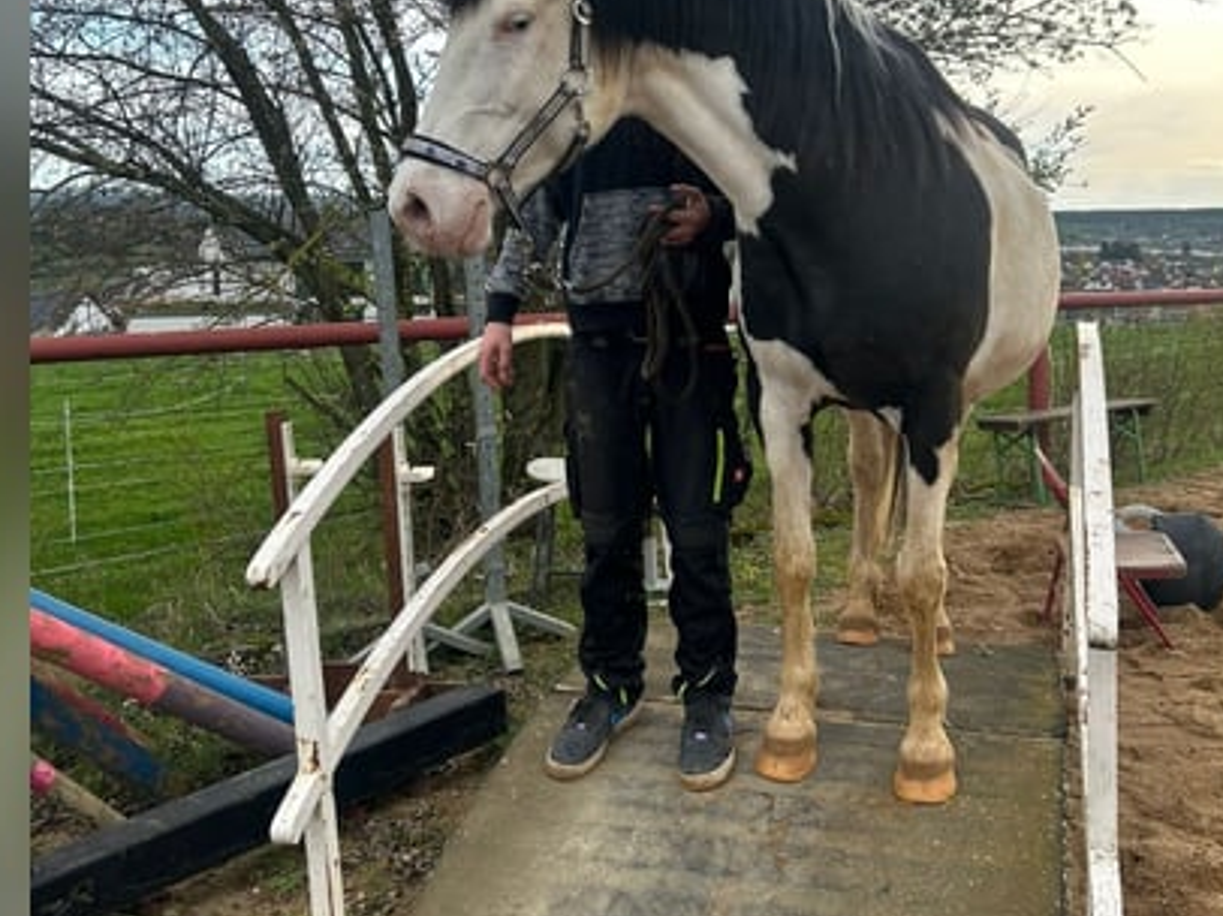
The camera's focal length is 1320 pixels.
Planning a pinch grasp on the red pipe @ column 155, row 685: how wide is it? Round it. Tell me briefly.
About 0.1 metres across.
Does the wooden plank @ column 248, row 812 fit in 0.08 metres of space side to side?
No.
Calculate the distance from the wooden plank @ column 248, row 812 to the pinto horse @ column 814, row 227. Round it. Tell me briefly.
That's roughly 1.7 metres.
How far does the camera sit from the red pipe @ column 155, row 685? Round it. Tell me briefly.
2.7 metres.
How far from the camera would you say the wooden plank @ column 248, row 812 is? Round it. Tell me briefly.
It's 2.8 metres away.
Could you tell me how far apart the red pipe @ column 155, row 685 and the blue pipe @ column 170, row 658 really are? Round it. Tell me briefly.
I'd say 0.4 metres.
